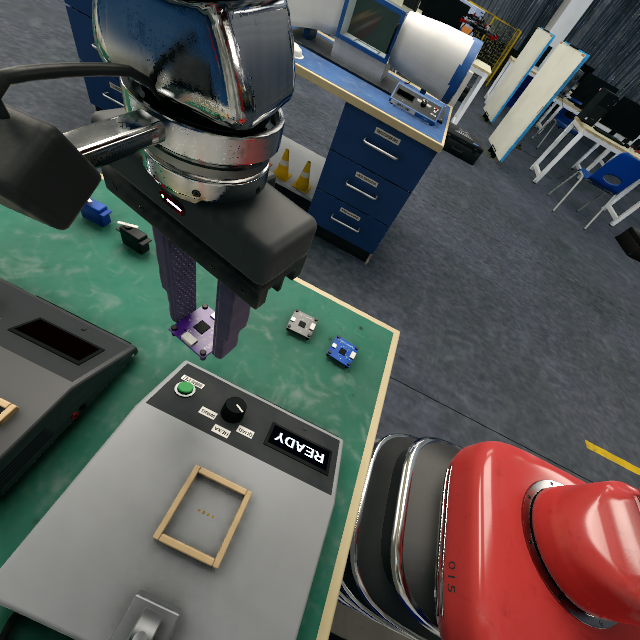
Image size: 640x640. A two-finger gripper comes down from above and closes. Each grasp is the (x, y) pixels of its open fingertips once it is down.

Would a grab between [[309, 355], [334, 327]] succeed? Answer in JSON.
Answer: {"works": false, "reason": "misses"}

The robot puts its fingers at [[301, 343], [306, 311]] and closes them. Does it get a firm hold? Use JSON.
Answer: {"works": true}

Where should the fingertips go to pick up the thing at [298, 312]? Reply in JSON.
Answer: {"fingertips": [[284, 315], [318, 332]]}

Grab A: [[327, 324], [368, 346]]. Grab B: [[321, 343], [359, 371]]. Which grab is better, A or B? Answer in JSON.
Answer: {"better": "B", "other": "misses"}

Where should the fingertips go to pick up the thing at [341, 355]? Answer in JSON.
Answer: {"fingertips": [[325, 341], [358, 361]]}

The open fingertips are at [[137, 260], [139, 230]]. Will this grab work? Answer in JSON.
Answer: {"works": true}

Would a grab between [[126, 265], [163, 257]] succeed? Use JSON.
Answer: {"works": false, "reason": "misses"}

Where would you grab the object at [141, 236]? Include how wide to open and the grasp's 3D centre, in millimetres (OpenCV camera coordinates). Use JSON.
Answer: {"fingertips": [[111, 229], [156, 255]], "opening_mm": 87, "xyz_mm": [-313, -130, 498]}

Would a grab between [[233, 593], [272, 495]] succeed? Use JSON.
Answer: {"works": false, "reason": "misses"}

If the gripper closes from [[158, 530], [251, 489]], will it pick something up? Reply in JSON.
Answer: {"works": false, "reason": "finger_hits_object"}

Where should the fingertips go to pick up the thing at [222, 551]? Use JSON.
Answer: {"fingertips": [[163, 500], [248, 525]]}

